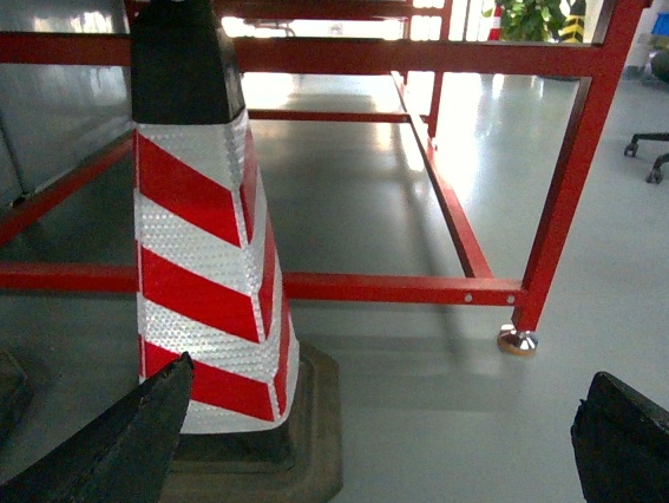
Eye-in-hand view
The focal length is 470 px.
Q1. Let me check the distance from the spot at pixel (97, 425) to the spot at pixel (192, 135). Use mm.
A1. About 466 millimeters apart.

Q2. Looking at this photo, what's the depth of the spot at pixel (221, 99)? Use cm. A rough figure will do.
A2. Depth: 50 centimeters.

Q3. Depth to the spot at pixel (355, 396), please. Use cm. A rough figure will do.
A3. I'd estimate 85 centimeters.

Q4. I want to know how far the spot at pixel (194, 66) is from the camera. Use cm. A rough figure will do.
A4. About 48 centimeters from the camera.

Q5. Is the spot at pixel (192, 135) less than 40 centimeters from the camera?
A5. no

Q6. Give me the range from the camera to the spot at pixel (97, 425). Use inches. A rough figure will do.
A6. Close to 3 inches.

